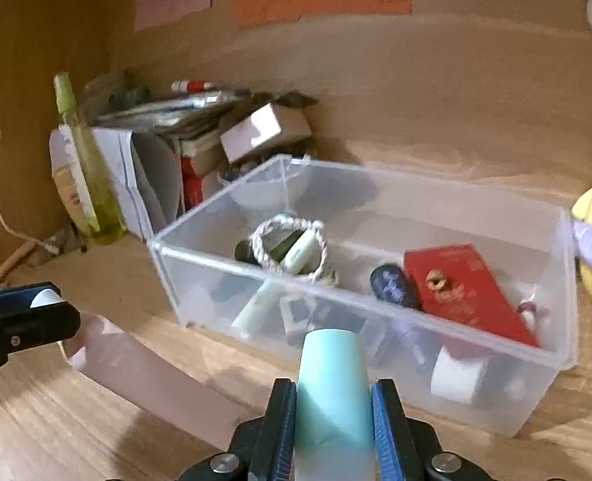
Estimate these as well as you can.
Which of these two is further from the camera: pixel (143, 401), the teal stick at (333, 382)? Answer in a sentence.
Pixel (143, 401) is the more distant one.
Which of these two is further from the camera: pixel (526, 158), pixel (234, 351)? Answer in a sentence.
Pixel (526, 158) is the more distant one.
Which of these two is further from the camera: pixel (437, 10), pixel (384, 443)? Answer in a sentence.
Pixel (437, 10) is the more distant one.
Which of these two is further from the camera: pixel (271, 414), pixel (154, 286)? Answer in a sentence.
Pixel (154, 286) is the more distant one.
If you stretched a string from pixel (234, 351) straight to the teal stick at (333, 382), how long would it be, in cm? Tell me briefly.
approx 15.8 cm
